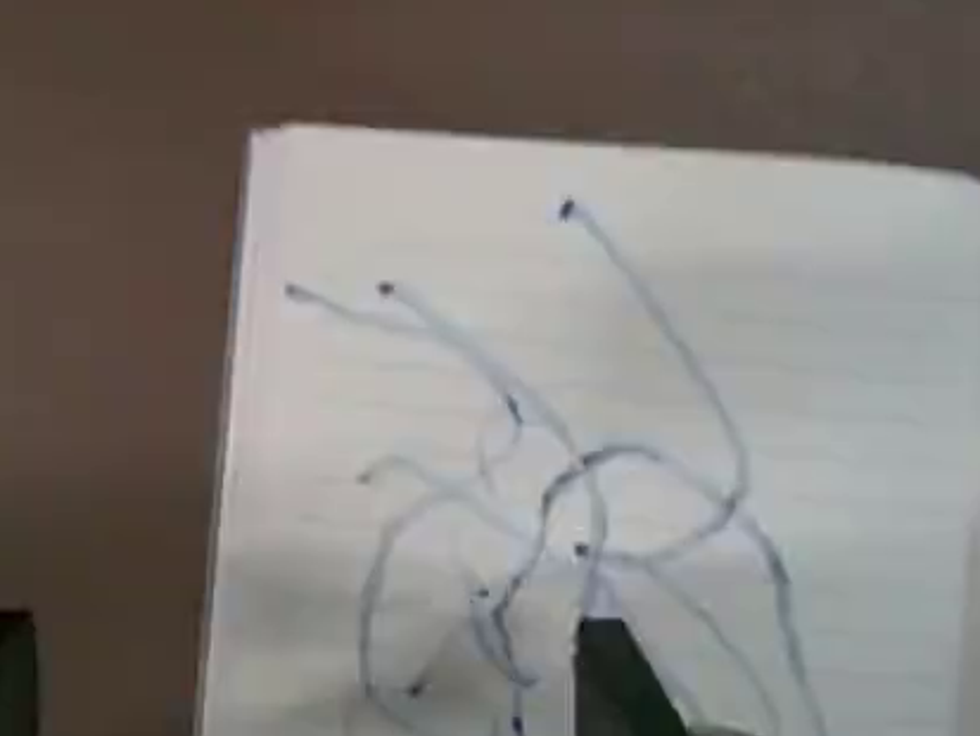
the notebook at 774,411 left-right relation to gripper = right
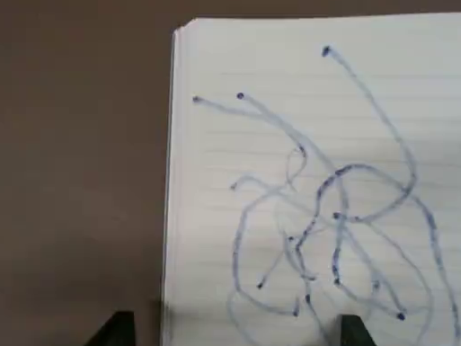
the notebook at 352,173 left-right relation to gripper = right
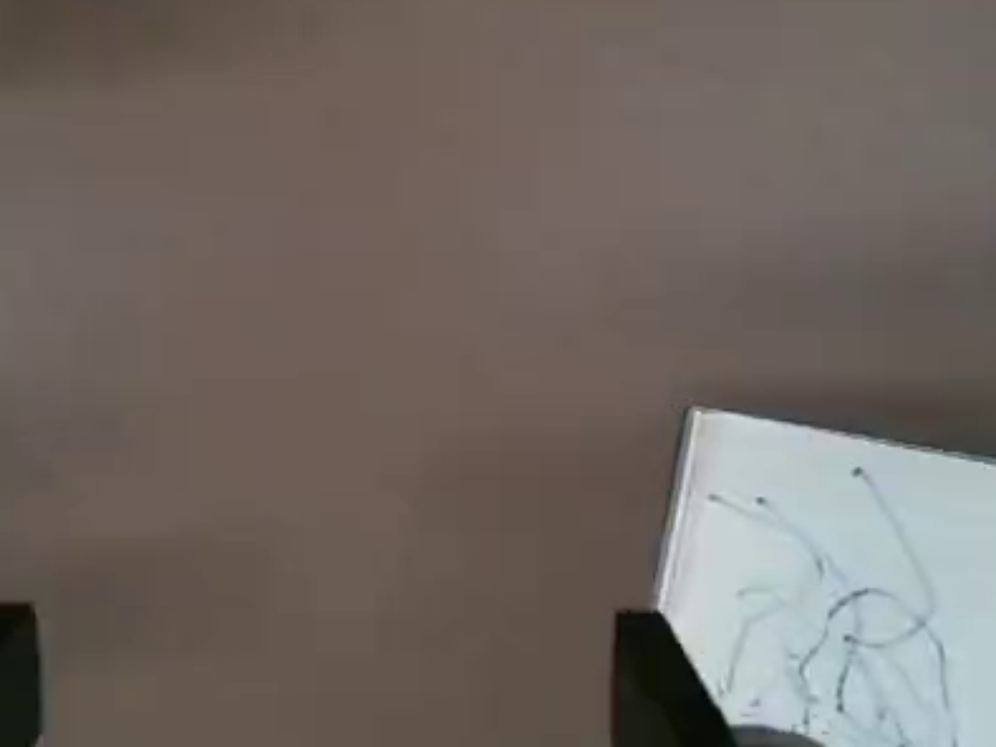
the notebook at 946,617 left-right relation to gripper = right
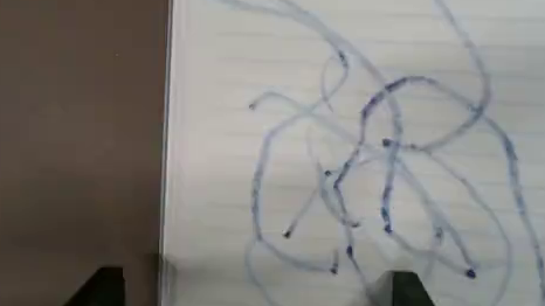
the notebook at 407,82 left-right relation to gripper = right
